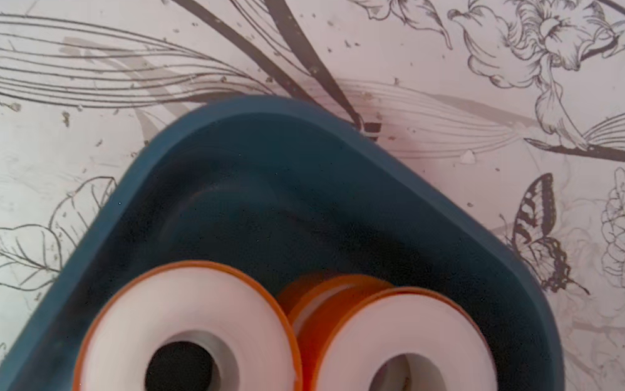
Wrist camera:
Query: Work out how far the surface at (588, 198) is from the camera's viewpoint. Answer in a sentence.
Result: Measured from the camera, the surface at (588, 198) is 271 mm away.
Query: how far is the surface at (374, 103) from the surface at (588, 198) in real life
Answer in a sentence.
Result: The Euclidean distance from the surface at (588, 198) to the surface at (374, 103) measures 136 mm.
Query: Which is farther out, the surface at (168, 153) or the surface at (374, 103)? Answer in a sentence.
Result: Of the surface at (168, 153) and the surface at (374, 103), the camera is farther from the surface at (374, 103).
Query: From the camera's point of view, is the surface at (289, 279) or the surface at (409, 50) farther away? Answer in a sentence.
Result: Measured from the camera, the farther of the surface at (409, 50) and the surface at (289, 279) is the surface at (409, 50).
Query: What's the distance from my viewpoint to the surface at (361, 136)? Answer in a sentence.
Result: In camera coordinates, the surface at (361, 136) has a depth of 144 mm.
